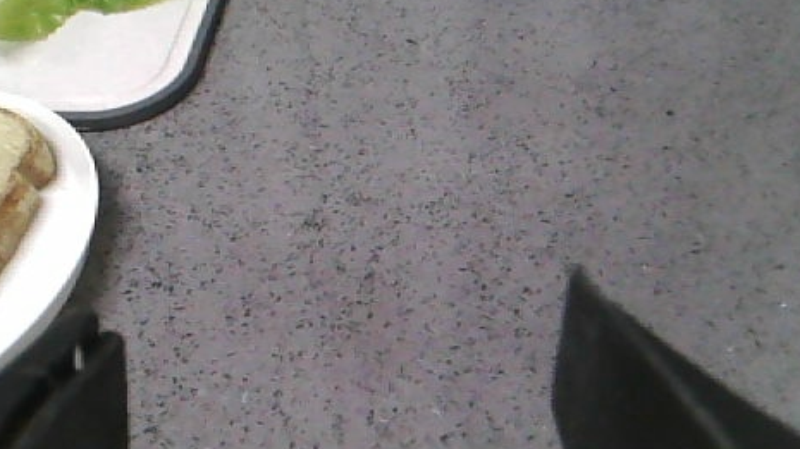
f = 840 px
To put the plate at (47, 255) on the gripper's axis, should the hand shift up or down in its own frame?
down
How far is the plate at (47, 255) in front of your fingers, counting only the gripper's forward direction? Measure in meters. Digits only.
0.187
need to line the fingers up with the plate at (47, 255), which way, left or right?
left
